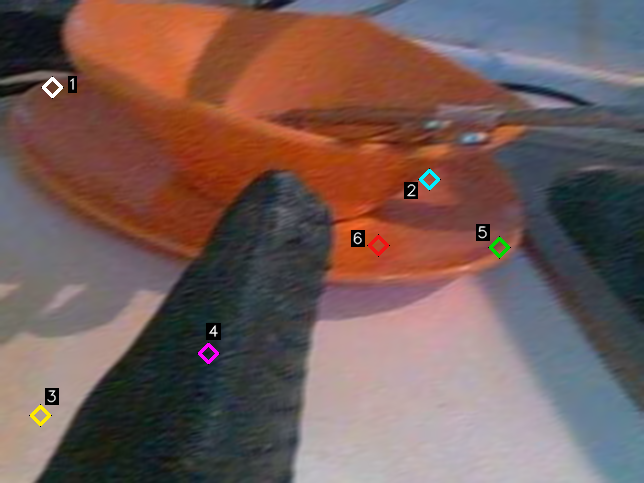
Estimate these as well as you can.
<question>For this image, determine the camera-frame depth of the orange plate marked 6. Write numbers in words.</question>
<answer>thirty-one centimetres</answer>
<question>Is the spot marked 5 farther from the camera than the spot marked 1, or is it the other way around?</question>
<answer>the spot marked 1</answer>
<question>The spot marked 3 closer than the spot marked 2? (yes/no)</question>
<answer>yes</answer>
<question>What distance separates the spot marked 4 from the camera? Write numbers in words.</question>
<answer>seven centimetres</answer>
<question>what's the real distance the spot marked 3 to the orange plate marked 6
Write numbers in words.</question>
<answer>fourteen centimetres</answer>
